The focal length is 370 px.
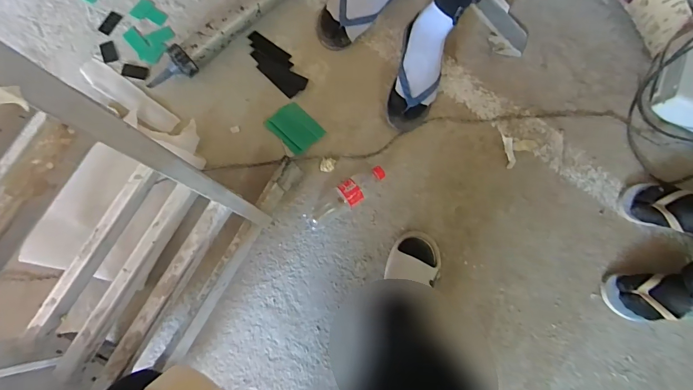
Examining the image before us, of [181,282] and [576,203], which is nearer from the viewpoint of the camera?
[181,282]

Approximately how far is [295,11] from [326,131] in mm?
288

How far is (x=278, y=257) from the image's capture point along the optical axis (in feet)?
2.578

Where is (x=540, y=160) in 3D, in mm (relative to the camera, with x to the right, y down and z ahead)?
(456, -81, 876)

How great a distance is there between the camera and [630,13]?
94.7cm

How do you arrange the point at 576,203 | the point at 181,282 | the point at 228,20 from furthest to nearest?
1. the point at 576,203
2. the point at 228,20
3. the point at 181,282

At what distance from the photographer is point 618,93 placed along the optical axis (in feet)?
3.071

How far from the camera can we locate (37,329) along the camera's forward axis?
0.549 m

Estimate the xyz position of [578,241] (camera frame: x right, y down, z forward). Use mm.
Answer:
(536, 106, 860)

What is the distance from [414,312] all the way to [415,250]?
12.9 cm

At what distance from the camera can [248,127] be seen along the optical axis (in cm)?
80.1

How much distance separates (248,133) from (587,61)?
0.856 metres

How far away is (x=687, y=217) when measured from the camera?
2.756 ft

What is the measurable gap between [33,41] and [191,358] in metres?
0.727

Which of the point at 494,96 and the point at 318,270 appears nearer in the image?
the point at 318,270

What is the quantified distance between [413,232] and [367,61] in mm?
404

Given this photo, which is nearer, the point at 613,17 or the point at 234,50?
the point at 234,50

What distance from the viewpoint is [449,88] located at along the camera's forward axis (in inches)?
34.41

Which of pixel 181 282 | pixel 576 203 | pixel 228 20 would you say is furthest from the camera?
pixel 576 203

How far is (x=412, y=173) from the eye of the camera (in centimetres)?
83.9

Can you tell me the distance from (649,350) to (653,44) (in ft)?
2.499

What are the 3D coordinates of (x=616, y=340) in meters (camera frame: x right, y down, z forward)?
(0.603, 0.324, 0.830)

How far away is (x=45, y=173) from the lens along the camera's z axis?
281 mm
